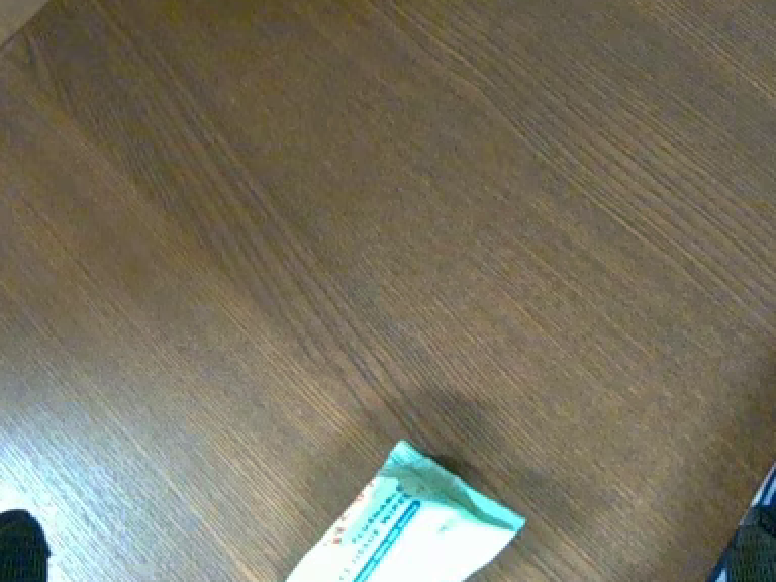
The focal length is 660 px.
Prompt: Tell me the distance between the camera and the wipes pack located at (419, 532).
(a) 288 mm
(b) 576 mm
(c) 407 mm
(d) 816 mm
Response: a

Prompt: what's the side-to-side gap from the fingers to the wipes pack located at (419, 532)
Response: right 3 mm

